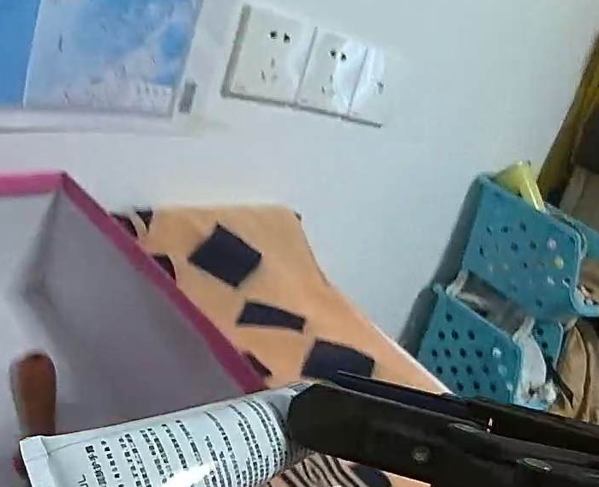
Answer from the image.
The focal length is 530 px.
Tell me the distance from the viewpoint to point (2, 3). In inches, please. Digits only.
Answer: 11.3
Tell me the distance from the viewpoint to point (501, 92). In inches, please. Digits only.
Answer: 31.8
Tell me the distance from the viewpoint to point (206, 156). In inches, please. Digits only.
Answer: 18.8
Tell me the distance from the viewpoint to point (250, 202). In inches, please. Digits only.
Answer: 21.5
